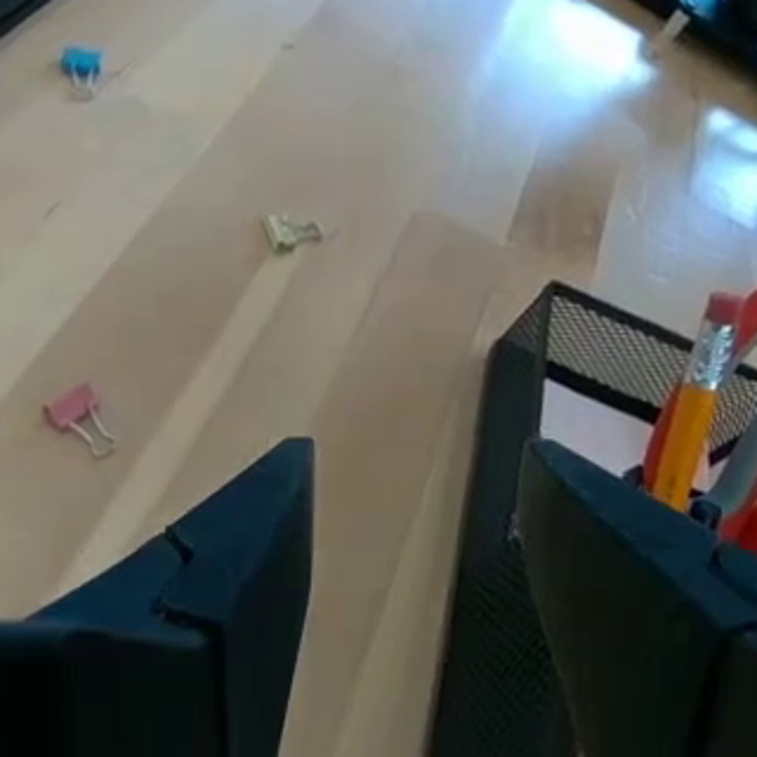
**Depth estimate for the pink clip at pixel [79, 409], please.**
252 mm.

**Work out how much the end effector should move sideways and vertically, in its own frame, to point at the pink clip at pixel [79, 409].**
101 mm left, 52 mm down.

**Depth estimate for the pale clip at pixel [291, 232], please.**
325 mm.

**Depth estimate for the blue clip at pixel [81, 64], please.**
330 mm.

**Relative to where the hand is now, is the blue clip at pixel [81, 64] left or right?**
Left.

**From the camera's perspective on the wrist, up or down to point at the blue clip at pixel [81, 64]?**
Up.

